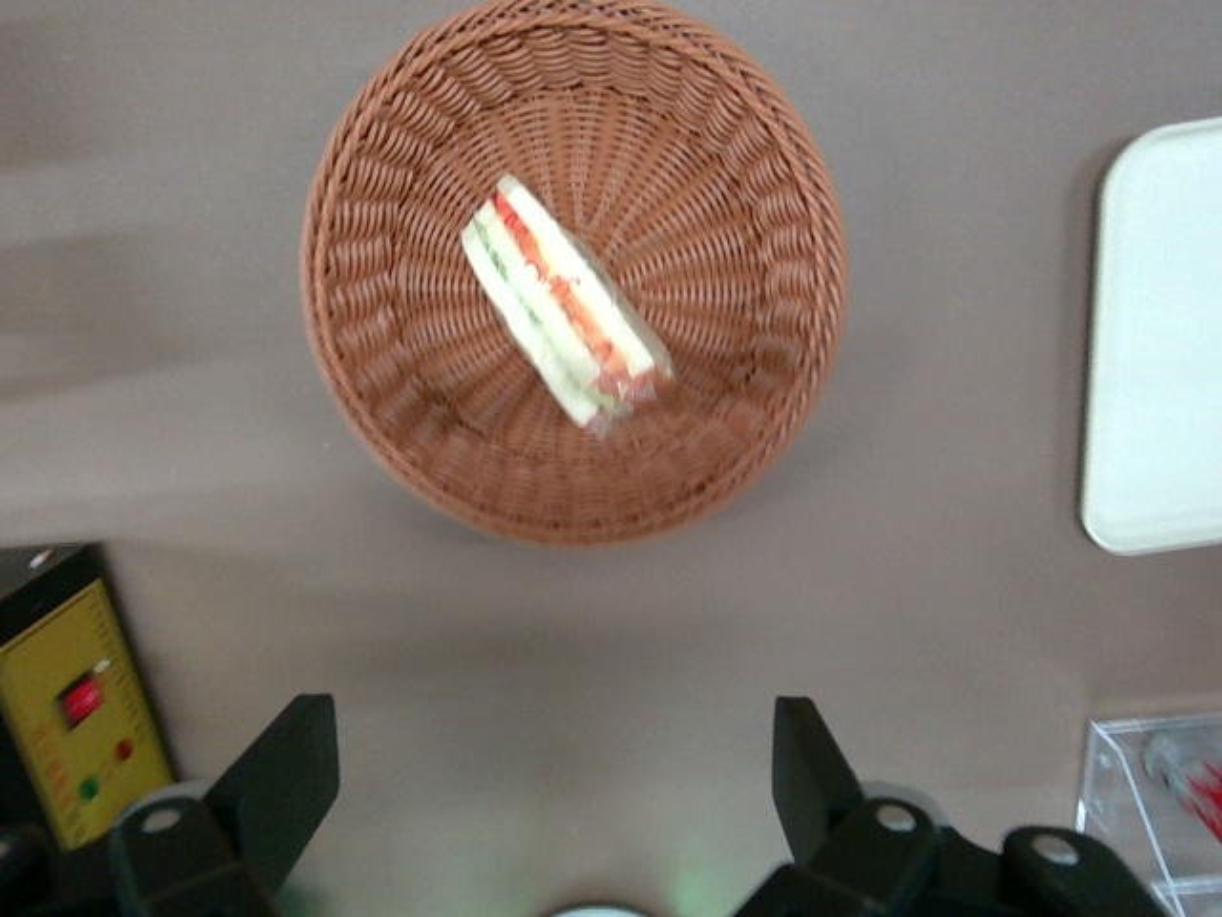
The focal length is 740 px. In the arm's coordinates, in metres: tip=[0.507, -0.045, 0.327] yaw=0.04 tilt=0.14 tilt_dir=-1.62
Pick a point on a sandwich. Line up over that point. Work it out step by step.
Sandwich: at (560, 302)
Going straight down, the gripper lands at: (599, 399)
Gap right in the picture ≈ -0.015 m
Gap up in the picture ≈ 0.069 m
Picture right, in the arm's axes = (cos(yaw), sin(yaw)) = (cos(0.04), sin(0.04)) = (0.999, 0.040)
Picture up, in the arm's axes = (-sin(yaw), cos(yaw)) = (-0.040, 0.999)
Move = gap right × picture right + gap up × picture up = -0.015 × (0.999, 0.040) + 0.069 × (-0.040, 0.999) = (-0.018, 0.068) m
New position = tip + move = (0.507, -0.045) + (-0.018, 0.068) = (0.489, 0.023) m
Length of the move = √((-0.018)² + 0.068²) = 0.070 m
Lined up before moving (within 0.02 m)? 0.070 ≥ 0.02, so no
